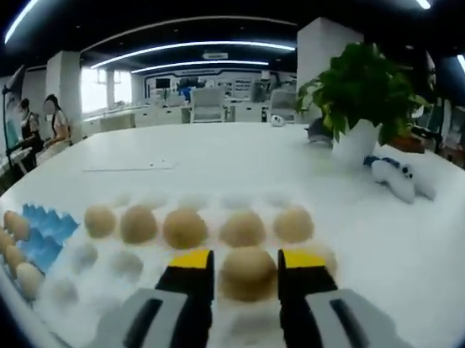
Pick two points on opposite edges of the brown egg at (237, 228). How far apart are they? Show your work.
Physical size ~ 3.8 cm
Opposite edges: (221, 228), (263, 228)
Apparent size = 263 - 221 = 42 px
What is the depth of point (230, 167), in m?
0.379
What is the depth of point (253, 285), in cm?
10.3
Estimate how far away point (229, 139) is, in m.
0.601
